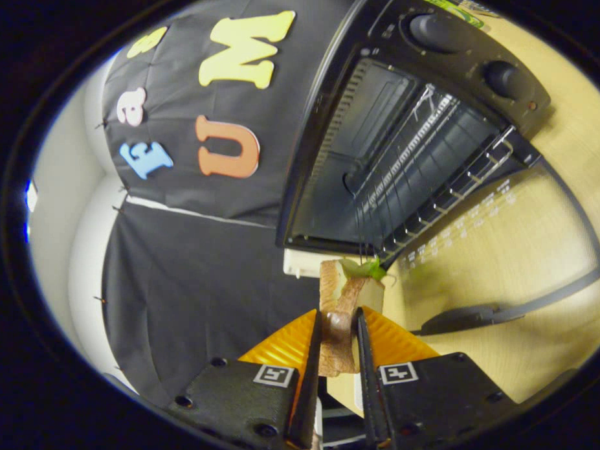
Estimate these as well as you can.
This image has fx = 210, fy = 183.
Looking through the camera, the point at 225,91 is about 55.8 cm away.
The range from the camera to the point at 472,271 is 16.8 cm.
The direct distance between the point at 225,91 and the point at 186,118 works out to 24.6 cm.
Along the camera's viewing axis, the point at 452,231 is 21.2 cm out.
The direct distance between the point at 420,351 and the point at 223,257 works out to 109.1 cm.
